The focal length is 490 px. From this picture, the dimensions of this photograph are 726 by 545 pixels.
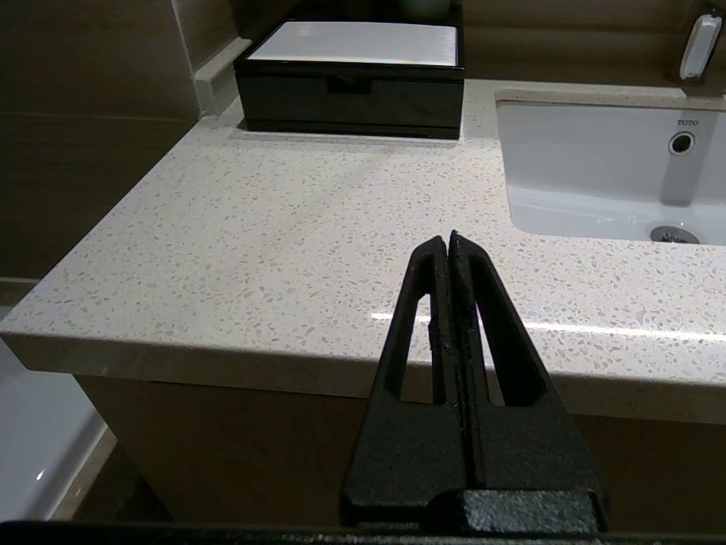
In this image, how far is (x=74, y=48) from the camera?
0.526 metres

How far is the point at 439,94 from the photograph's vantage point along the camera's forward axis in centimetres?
45.9

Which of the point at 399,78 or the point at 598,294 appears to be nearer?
the point at 598,294

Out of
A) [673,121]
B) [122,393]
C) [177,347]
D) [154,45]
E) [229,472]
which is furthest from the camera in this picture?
[673,121]

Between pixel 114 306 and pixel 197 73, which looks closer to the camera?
pixel 114 306

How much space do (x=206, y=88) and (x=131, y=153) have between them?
0.135 metres

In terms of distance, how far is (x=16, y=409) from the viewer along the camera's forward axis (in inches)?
21.39

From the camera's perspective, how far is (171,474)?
448 millimetres

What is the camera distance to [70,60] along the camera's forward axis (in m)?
0.535

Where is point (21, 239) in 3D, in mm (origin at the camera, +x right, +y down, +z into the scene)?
(-475, -46, 731)

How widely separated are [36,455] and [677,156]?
79.1cm

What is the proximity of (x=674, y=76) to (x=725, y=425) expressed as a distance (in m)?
0.495

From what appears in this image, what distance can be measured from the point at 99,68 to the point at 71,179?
0.168 m

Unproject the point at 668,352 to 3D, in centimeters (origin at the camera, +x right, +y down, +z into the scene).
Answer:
(17.7, 4.6, 26.9)

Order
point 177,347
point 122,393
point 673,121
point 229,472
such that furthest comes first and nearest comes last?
point 673,121 > point 229,472 > point 122,393 > point 177,347

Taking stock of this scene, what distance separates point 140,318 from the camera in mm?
317

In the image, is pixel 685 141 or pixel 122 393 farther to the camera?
pixel 685 141

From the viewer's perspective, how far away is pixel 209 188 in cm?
43.1

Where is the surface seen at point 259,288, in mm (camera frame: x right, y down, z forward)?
(-67, 11, 331)

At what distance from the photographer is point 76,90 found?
557mm

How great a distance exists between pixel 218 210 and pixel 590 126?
1.504 feet

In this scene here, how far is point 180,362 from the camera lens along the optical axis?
1.007ft

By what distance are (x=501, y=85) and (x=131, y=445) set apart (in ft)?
1.802
